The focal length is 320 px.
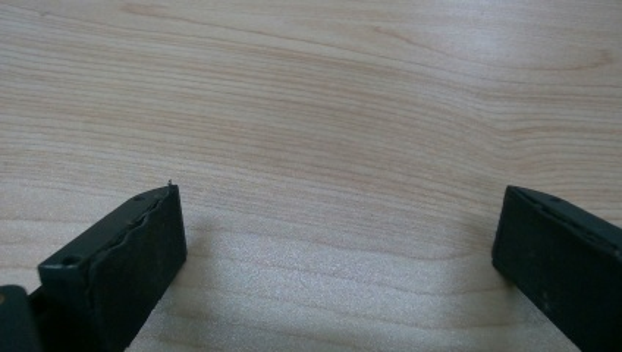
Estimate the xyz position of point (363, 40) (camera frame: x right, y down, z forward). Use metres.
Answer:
(0.023, -0.059, 0.140)

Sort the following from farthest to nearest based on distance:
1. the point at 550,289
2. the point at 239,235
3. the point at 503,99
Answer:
1. the point at 503,99
2. the point at 239,235
3. the point at 550,289

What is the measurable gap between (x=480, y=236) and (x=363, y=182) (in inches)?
1.60

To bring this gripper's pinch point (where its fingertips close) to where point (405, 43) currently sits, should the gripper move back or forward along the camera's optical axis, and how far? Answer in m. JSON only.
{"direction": "forward", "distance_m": 0.027}

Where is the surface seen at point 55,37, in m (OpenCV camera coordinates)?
(-0.114, -0.062, 0.141)

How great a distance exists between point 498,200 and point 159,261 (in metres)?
0.10

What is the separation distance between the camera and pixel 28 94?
126 mm

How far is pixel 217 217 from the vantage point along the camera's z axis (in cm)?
10.3

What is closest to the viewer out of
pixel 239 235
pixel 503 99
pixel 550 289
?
pixel 550 289

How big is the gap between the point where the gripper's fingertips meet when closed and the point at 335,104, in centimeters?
3.6

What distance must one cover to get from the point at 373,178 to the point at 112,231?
7.7 cm

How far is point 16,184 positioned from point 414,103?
5.70 inches

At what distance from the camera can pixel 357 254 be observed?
0.320 ft

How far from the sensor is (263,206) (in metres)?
0.10

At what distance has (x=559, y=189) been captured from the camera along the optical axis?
10.9 centimetres

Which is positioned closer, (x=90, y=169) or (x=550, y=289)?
(x=550, y=289)

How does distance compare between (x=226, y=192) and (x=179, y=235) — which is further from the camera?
(x=226, y=192)

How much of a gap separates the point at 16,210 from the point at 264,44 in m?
0.11

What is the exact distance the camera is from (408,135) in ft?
0.38

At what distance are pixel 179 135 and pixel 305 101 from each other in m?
0.05

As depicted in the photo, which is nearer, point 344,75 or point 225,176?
point 225,176

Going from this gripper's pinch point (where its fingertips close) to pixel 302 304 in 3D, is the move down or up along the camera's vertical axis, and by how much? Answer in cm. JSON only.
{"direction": "down", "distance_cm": 3.0}

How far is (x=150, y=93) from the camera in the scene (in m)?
0.13

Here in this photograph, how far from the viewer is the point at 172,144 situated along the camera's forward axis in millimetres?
115

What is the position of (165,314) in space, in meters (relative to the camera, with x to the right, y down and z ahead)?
(-0.041, 0.039, 0.090)

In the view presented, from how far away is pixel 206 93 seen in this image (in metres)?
0.13

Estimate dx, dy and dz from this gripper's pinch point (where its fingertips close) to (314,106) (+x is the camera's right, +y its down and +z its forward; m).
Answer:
(-0.007, -0.033, 0.011)
